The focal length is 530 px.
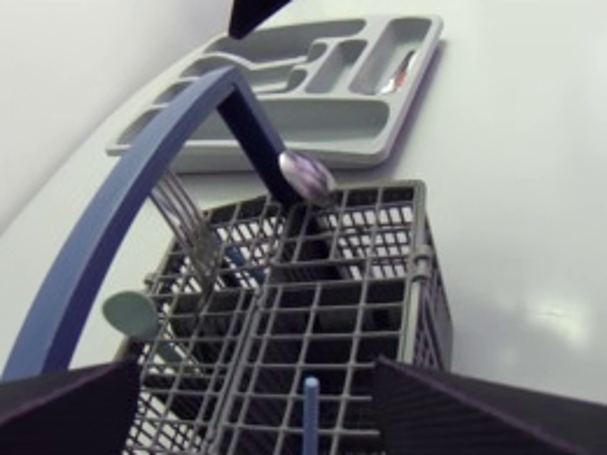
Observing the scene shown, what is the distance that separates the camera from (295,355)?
0.736 feet

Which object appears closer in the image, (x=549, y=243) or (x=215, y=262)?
(x=215, y=262)

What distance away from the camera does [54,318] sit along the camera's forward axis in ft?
0.424

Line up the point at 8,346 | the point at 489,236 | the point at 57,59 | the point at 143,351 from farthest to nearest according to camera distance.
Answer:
the point at 57,59, the point at 8,346, the point at 489,236, the point at 143,351

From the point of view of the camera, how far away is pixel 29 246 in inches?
25.18

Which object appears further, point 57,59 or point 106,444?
point 57,59

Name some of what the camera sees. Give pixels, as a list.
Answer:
- thin blue stick (307,453)

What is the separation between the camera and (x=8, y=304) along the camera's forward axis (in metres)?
0.557

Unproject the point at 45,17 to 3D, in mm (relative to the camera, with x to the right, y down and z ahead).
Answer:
(-429, -360, 769)

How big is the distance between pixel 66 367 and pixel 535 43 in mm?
599

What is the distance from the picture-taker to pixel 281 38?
72.8cm

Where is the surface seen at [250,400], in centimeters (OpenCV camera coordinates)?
(-2.1, 7.0, 20.7)

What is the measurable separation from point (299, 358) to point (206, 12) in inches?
41.78

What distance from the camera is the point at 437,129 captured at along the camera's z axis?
19.58 inches

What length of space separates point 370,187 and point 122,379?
7.97 inches

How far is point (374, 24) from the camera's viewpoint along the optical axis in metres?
0.634

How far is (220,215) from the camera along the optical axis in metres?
0.310

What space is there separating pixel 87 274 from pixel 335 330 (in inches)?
4.85
